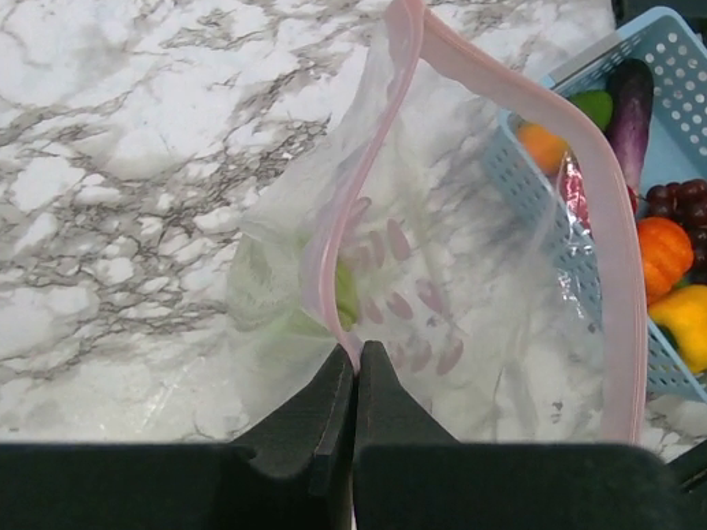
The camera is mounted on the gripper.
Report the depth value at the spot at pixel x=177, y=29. Approximately 50.5 cm.
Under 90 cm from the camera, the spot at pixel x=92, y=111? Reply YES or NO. YES.
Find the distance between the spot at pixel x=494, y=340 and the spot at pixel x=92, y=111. Approximately 40.6 cm.
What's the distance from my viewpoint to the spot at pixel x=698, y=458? Approximately 46.8 cm.
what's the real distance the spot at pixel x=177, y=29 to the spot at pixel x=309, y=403 Approximately 49.8 cm.
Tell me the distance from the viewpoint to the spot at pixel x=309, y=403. Approximately 9.6 cm.
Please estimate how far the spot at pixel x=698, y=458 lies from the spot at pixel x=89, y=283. Approximately 56.1 cm.
